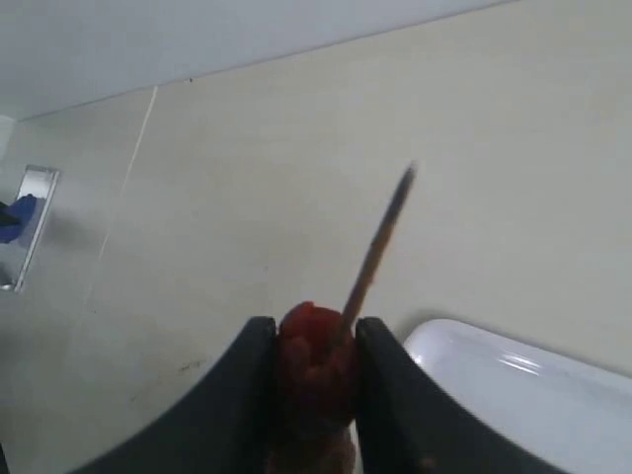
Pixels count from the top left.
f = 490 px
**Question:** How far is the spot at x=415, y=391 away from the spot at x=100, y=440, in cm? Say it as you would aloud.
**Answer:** sixty-three centimetres

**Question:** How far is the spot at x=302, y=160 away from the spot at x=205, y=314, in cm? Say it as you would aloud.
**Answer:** nineteen centimetres

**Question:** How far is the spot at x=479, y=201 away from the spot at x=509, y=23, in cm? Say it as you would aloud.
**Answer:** thirteen centimetres

